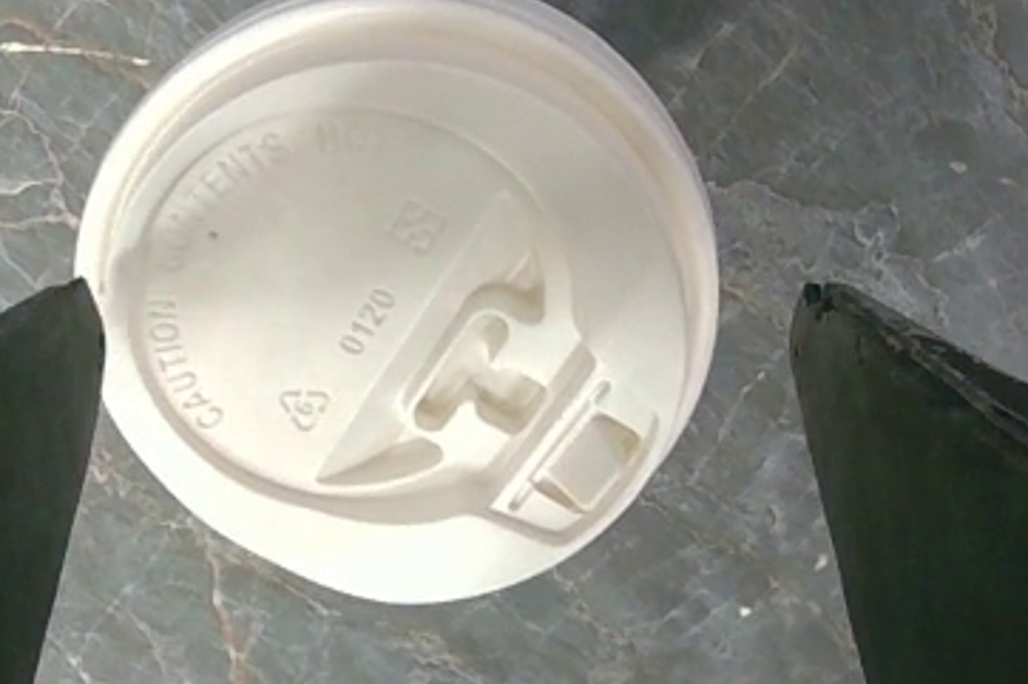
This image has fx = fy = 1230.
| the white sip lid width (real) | 8.4 cm |
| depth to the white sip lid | 16.0 cm |
